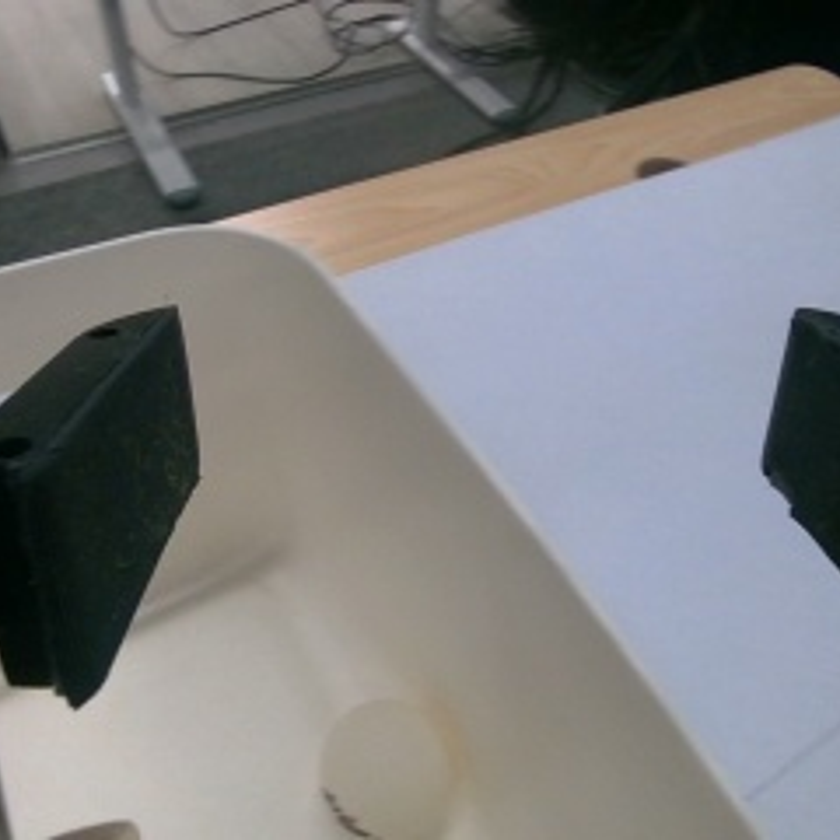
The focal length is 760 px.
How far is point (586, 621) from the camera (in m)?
0.136
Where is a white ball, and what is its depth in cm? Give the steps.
Pixel: (386, 768)
Opposite edges: (320, 768), (453, 768)
Span in pixels = 453 - 320 = 133 px
Real span: about 4.1 cm
Depth = focal length * real span / span in pixels = 760 * 4.1 / 133 = 23.4 cm
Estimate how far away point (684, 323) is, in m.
0.403
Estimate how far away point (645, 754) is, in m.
0.132
